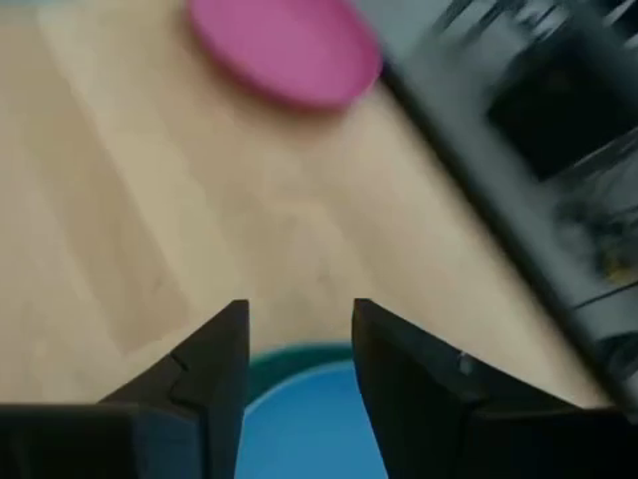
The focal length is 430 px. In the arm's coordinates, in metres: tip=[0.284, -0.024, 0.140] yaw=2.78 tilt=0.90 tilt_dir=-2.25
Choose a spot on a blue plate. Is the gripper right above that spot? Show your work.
Blue plate: pixel (298, 425)
Where the gripper would land: (172, 397)
Gap right in the picture ~ 0.075 m
Gap up in the picture ~ -0.012 m
Picture right, in the arm's axes = (cos(yaw), sin(yaw)) = (cos(2.78), sin(2.78)) = (-0.935, 0.354)
Picture up, in the arm's axes = (-sin(yaw), cos(yaw)) = (-0.354, -0.935)
Move = gap right * picture right + gap up * picture up = 0.075 * (-0.935, 0.354) + (-0.012) * (-0.354, -0.935) = (-0.066, 0.038) m
Goal = tip + move = (0.284, -0.024) + (-0.066, 0.038) = (0.218, 0.014) m
Distance to move = sqrt((-0.066)**2 + 0.038**2) = 0.076 m
Lined up (within 0.02 m)? 0.076 >= 0.02, so no
